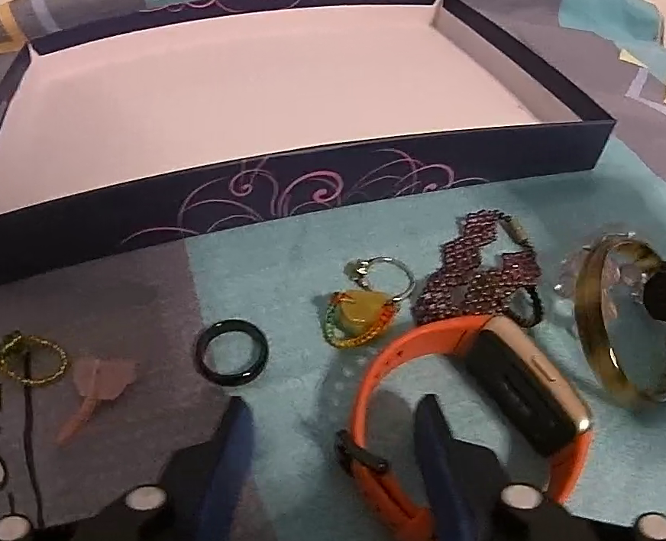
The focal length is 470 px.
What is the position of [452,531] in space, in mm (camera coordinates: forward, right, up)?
(73, 22, -47)

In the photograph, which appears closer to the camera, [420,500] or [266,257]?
[420,500]

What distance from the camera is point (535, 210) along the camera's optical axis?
19.1 centimetres

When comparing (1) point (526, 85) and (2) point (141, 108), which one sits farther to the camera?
(1) point (526, 85)

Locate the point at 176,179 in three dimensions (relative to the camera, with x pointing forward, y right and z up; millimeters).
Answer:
(145, -51, 30)

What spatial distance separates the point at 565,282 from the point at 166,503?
15.1 cm

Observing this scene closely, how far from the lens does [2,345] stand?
0.406 feet

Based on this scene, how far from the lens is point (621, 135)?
0.248 meters

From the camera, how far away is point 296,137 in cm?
21.0

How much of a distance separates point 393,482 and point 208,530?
1.92 inches

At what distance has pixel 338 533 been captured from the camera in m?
0.107

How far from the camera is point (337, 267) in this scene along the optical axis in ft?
0.538

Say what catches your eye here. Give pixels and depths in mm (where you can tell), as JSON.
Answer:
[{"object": "yellow pendant", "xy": [362, 317], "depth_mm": 141}, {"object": "small green cord", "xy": [31, 359]}, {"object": "orange-strapped watch", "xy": [526, 401], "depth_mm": 117}, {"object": "navy box", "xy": [248, 193], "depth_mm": 161}, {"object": "purple beaded bracelet", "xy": [480, 271]}, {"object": "dark ring", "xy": [232, 353]}]

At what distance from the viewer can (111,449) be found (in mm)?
116

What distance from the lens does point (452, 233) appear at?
178 millimetres

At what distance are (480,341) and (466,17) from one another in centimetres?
26.1

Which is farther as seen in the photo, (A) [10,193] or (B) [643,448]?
(A) [10,193]

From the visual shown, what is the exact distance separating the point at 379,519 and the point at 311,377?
0.152ft
